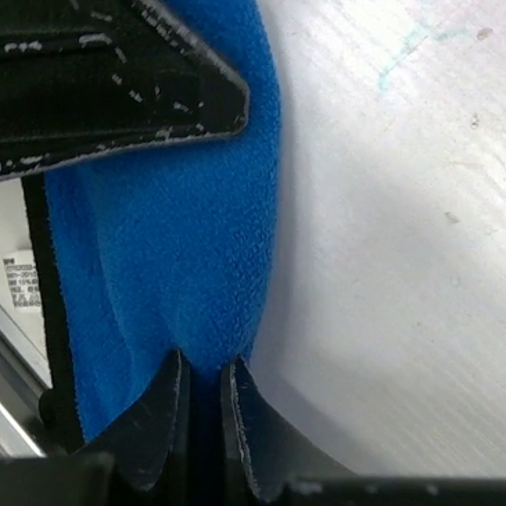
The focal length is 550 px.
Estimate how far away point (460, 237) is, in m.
0.137
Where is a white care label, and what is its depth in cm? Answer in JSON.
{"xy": [21, 271], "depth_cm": 19.2}
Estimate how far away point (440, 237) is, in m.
0.138
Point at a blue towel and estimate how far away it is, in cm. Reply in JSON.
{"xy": [165, 230], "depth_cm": 14.4}
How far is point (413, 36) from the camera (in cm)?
13.5
